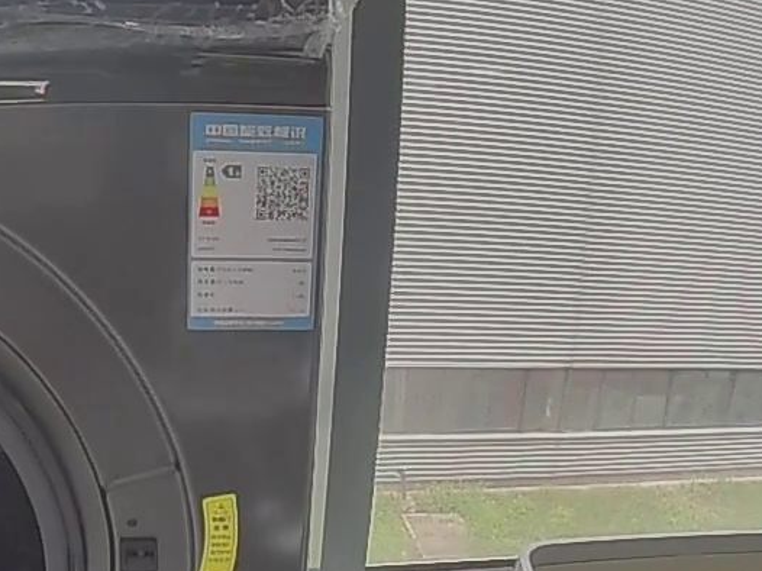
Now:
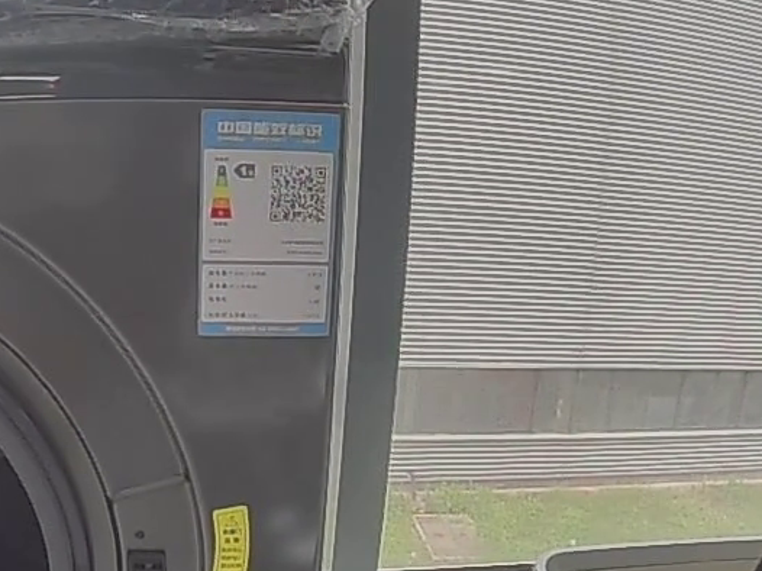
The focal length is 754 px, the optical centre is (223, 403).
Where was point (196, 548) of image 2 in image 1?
[186, 536]
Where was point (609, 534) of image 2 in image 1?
[595, 529]
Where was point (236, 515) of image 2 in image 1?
[225, 503]
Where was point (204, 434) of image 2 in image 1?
[194, 425]
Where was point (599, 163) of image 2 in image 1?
[582, 162]
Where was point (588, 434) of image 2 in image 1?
[573, 429]
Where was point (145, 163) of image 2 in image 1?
[136, 164]
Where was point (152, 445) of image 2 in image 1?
[144, 436]
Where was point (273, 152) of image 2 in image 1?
[259, 154]
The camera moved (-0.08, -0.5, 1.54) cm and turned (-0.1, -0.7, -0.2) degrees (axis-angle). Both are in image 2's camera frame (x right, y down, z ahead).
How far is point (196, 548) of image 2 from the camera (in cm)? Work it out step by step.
Match in image 1: (186, 536)
Lens distortion: small
Corrected for the turn = (186, 536) rotated by (0.1, 0.7, 0.2) degrees = (195, 534)
Disparity in y = 534 - 548 = -14 px
Pixels from centre = 534 - 403 = 131 px
Depth = (focal length * move down - pixels from centre * move ahead) / disparity = (754 * (-0.5) - 131 * 1.54) / (-14) = (-377 - 201.74) / (-14) = -578.74 / (-14) = 41.3 cm
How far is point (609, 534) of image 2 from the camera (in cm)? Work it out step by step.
Match in image 1: (595, 529)
Lens distortion: too large to triangulate
Estimated depth: about 117.7 cm
